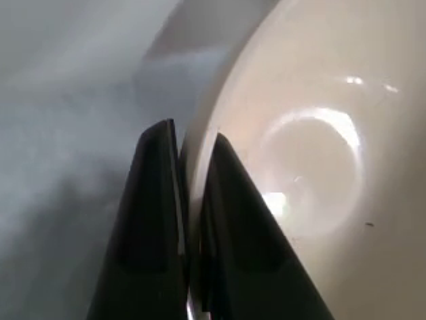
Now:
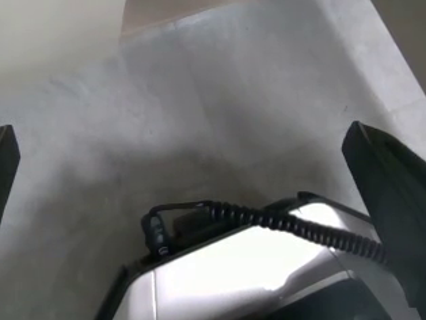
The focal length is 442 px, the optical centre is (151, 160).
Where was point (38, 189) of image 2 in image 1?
[38, 197]
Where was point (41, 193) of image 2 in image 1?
[40, 201]
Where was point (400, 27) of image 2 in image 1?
hidden
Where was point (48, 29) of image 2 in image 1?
[82, 52]
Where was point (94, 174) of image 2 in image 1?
[92, 188]
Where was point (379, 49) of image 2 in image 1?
hidden
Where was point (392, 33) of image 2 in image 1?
hidden
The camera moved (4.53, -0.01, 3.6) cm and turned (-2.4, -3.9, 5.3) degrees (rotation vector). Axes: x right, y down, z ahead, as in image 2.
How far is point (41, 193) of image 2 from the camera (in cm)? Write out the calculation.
In image 1: (40, 201)
Lens distortion: small
Corrected for the turn = (40, 201) rotated by (2.4, 3.9, -5.3) degrees = (75, 190)
Shift in x = 75 - 41 = 34 px
Pixels from centre = 75 - 151 = -76 px
Depth = (focal length · move right - pixels from centre · move ahead) / shift = (442 · 4.53 - (-76) · 3.6) / 34 = (2002.26 - (-273.6)) / 34 = 2275.86 / 34 = 66.9 cm
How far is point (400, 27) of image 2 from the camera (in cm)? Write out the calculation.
In image 1: hidden, so can't triangulate
Depth ≈ 59.6 cm
